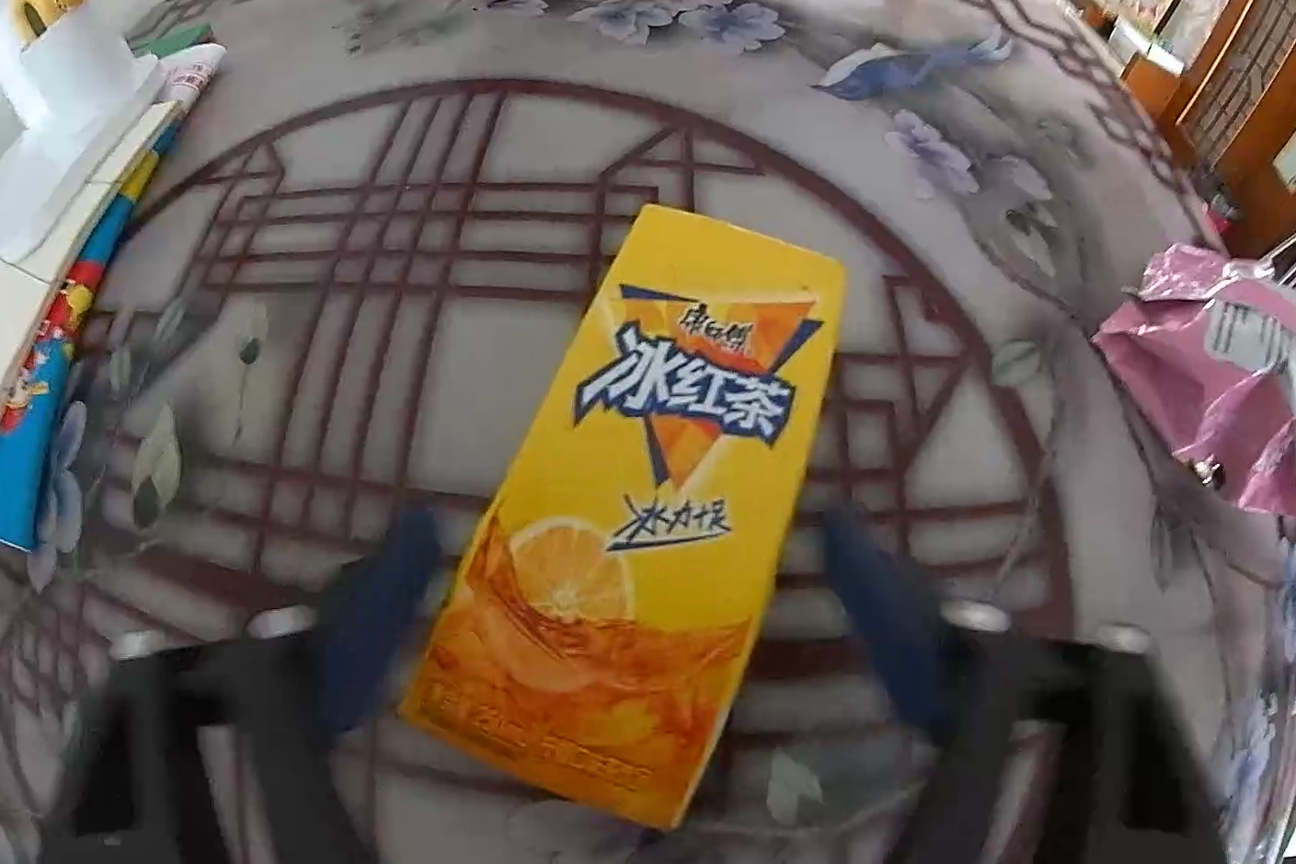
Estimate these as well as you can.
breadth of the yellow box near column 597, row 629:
5.4 cm
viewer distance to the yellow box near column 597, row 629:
9.4 cm
